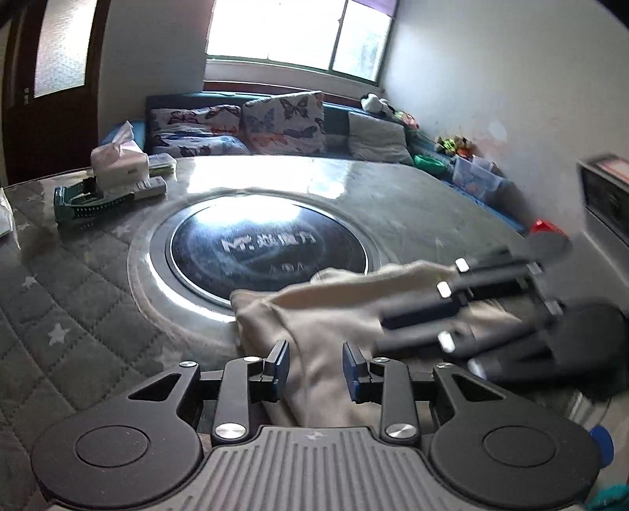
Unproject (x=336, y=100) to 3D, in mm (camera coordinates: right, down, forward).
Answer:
(191, -1682, 2404)

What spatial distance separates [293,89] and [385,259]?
2456 millimetres

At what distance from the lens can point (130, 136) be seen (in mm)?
356

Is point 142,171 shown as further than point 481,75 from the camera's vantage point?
No

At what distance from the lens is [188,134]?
149.5cm

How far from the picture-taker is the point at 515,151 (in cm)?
174.1

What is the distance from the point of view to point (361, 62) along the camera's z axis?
103.93 inches

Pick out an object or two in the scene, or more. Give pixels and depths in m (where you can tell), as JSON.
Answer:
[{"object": "tissue box", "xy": [118, 165], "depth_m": 0.330}, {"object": "black glass hotplate", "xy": [267, 251]}, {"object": "cream garment", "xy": [338, 310], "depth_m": 0.228}, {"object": "green basket", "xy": [90, 200], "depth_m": 0.302}]

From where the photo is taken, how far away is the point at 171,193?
385 millimetres

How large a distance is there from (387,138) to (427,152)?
40.8 cm

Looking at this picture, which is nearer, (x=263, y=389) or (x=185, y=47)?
(x=263, y=389)

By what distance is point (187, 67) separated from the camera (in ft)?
4.84

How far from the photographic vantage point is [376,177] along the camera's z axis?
641 millimetres

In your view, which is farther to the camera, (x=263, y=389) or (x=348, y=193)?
(x=348, y=193)

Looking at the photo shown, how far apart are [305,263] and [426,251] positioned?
0.603 feet

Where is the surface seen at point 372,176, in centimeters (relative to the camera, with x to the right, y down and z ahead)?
(12.8, -23.2, 63.5)

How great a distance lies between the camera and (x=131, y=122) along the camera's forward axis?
1.36 metres

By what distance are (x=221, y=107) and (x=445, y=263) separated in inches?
72.48
